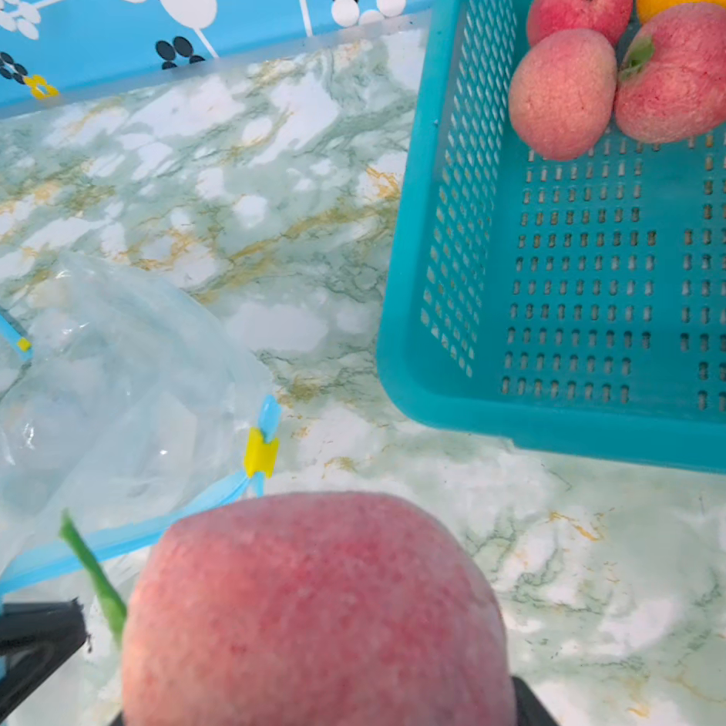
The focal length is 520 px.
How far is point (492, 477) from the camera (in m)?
0.30
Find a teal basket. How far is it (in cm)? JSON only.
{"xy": [583, 443], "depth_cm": 19.5}
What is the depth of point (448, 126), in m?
0.27
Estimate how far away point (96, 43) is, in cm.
51.6
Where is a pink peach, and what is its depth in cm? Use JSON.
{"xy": [317, 667], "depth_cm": 6.5}
